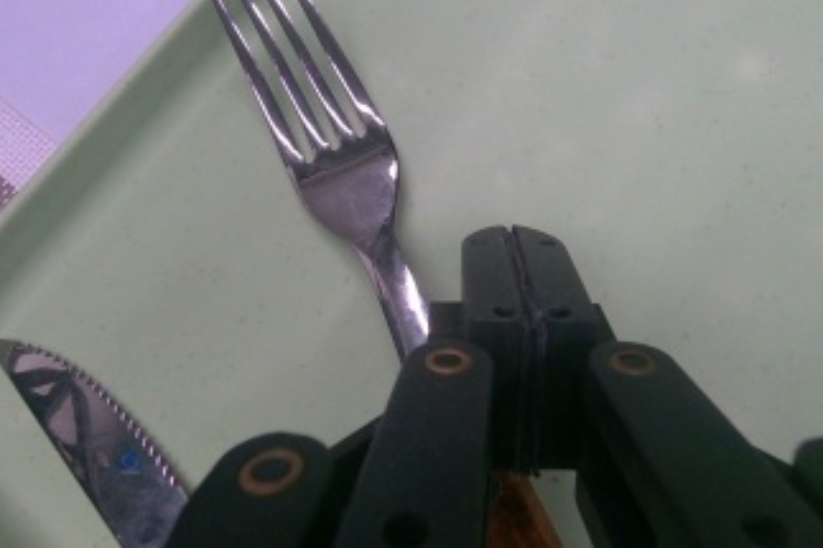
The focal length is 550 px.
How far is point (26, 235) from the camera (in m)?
0.12
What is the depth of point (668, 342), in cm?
10.8
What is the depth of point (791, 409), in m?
0.10
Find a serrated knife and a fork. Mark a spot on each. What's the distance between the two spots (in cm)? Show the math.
Serrated knife: pixel (87, 434), depth: about 11.3 cm
Fork: pixel (337, 177), depth: about 12.3 cm
Offset across the image: about 7.4 cm
Depth offset = 12.3 - 11.3 = 1.0 cm
Total distance = sqrt(offset across the image^2 + depth offset^2) = sqrt(7.4^2 + 1.0^2) = 7.5 cm
